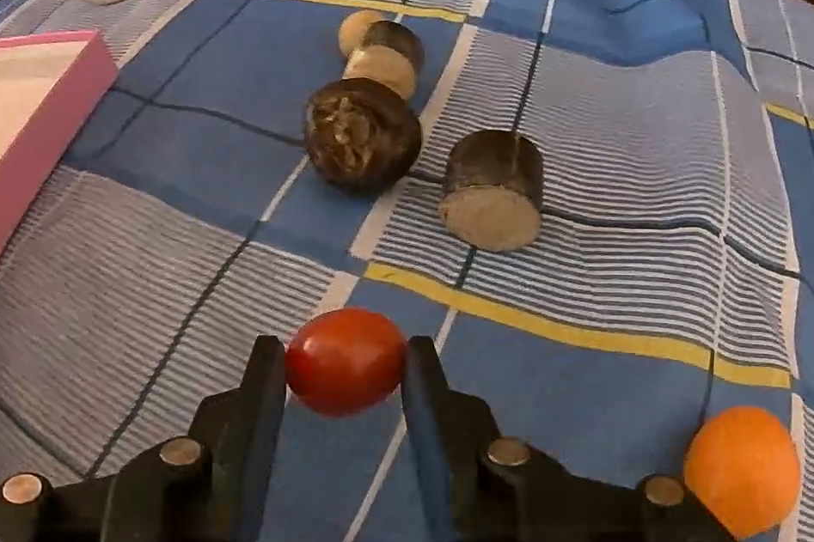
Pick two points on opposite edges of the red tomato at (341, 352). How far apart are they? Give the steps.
Real size ≈ 2.4 cm
Endpoints: (322, 314), (368, 405)
Size in the image = √((368 - 322)² + (405 - 314)²) = 102 px
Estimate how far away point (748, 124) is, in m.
0.183
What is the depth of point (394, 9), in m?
0.278
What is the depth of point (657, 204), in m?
0.174
